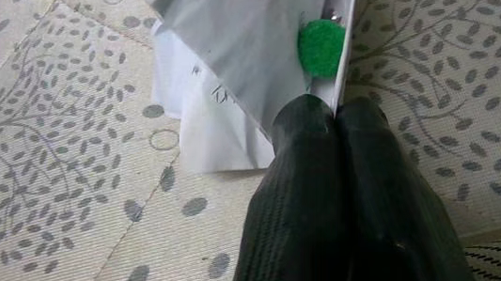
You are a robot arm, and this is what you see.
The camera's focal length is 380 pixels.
Query: How far is the folded white paper from where the picture was taken? Tell me briefly.
Result: The depth is 11.3 centimeters.
Query: The small green pompom — how wide is it in reality? Tell me briefly.
Result: I'd say 1.5 centimeters.
Query: How far is the small green pompom from me, looking through this camera? Tell me briefly.
Result: Estimated at 12.7 centimeters.
